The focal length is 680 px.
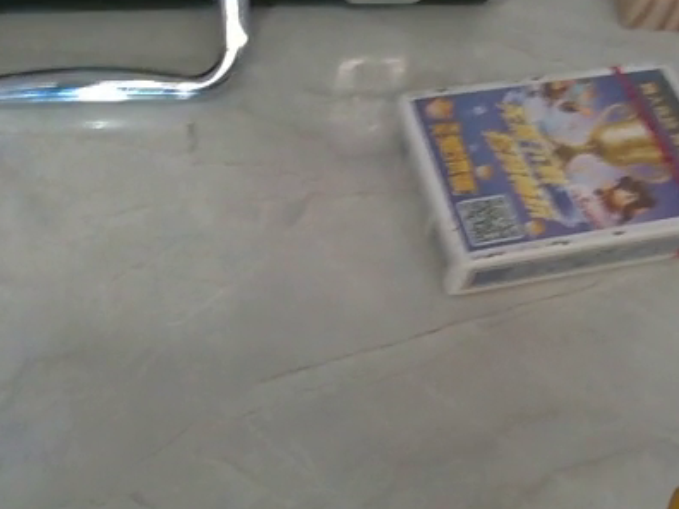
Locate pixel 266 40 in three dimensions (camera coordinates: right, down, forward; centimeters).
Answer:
(-2.5, -7.3, 23.0)

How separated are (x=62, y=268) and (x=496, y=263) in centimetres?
11.6

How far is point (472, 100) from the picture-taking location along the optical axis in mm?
200

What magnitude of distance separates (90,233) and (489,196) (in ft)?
0.363

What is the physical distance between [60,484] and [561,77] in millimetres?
179

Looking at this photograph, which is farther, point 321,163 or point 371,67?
point 371,67

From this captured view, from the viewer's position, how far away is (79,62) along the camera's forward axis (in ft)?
0.718

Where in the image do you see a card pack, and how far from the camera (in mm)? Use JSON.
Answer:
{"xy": [575, 179], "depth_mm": 188}

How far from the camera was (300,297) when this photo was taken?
18.2 centimetres

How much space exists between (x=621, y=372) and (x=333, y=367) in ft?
0.251

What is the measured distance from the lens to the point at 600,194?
0.611 feet

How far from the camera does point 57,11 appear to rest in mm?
227

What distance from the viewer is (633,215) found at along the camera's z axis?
183 mm

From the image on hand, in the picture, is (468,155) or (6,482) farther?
(468,155)

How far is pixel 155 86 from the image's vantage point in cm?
20.3

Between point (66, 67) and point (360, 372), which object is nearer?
point (360, 372)

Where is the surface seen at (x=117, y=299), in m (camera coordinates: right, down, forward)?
(-0.059, 0.012, 0.177)

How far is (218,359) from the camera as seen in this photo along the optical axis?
0.171m
